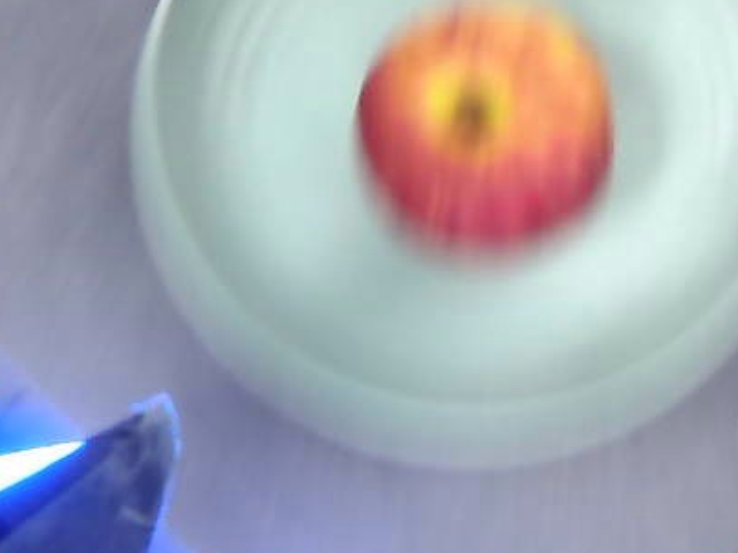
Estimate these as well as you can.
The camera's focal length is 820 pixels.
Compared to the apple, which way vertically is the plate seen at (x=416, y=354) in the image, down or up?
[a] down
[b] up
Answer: a
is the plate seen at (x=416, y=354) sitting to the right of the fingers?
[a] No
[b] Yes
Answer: a
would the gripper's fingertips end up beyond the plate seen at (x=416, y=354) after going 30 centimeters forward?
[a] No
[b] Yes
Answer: b
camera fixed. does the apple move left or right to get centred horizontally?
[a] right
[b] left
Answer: b
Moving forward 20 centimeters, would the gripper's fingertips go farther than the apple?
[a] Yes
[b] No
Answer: a
